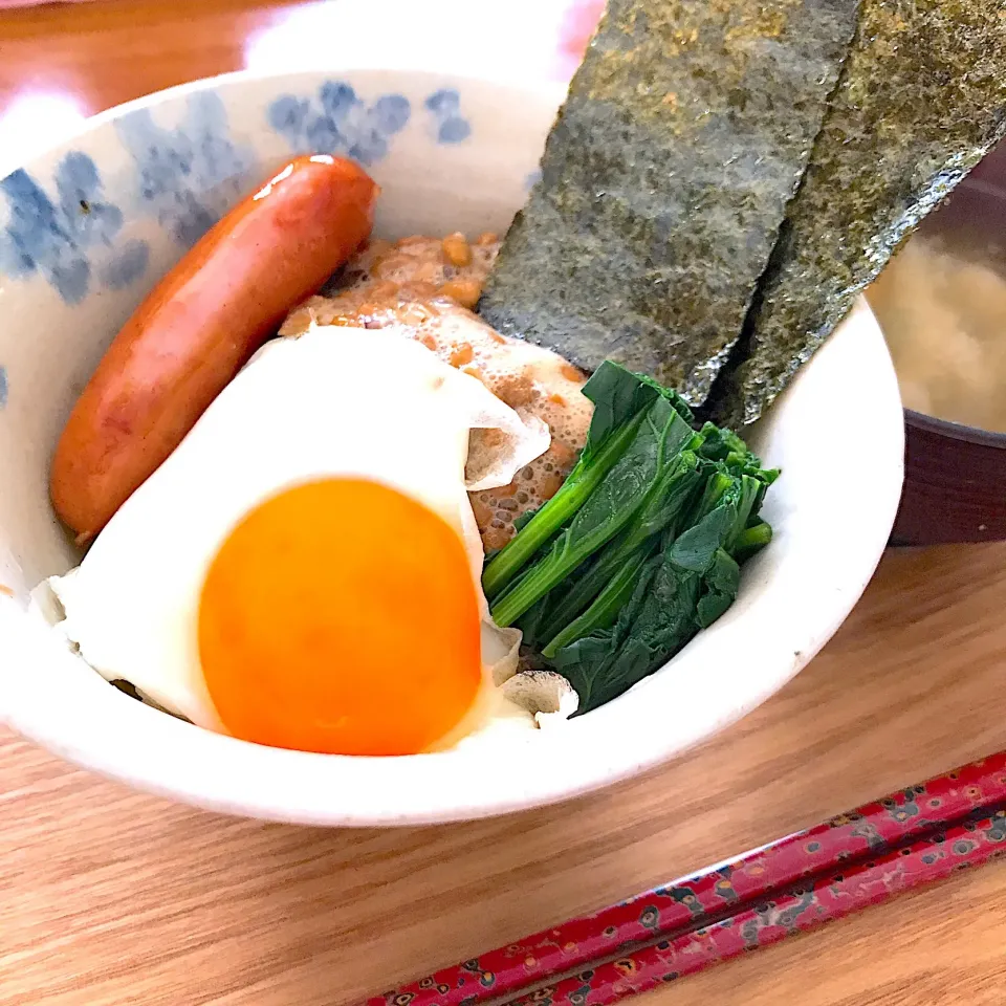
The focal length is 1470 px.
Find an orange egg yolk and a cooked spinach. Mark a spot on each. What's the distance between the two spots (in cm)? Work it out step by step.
Orange egg yolk: pixel (341, 624), depth ~ 21.8 cm
Cooked spinach: pixel (631, 542), depth ~ 23.0 cm
Difference across the image ~ 4.6 cm
Depth difference = 23.0 - 21.8 = 1.2 cm
Total distance = sqrt(difference across the image**2 + depth difference**2) = sqrt(4.6**2 + 1.2**2) = 4.8 cm
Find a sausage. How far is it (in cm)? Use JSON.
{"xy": [203, 331], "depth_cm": 24.9}
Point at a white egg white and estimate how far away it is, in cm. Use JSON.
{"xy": [267, 458], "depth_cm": 23.2}
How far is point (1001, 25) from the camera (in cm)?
22.6
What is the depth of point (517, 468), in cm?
24.2
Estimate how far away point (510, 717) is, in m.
0.23
